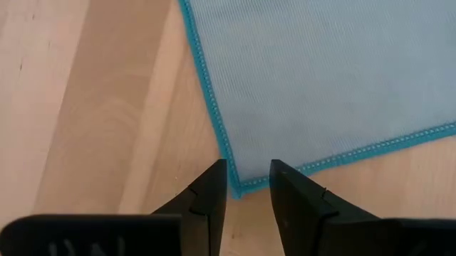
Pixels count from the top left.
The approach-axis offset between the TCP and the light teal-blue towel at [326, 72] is 3.0 centimetres.
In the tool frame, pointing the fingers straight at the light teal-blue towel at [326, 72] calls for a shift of 4.1 centimetres to the right and 4.3 centimetres up.
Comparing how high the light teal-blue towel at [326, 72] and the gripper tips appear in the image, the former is higher.
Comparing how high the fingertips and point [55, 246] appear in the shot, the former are higher.
